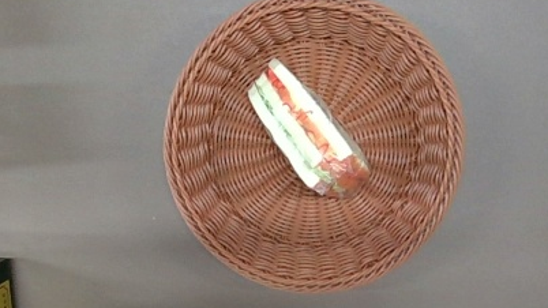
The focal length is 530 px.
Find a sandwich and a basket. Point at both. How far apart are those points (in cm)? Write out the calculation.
Sandwich: pixel (308, 127), depth: about 47.0 cm
Basket: pixel (216, 198), depth: about 57.1 cm
Difference across the image: about 11.1 cm
Depth difference = 57.1 - 47.0 = 10.1 cm
Total distance = sqrt(difference across the image^2 + depth difference^2) = sqrt(11.1^2 + 10.1^2) = 15.0 cm
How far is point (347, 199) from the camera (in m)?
0.58
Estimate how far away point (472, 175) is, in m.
0.57
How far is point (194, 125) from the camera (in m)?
0.54
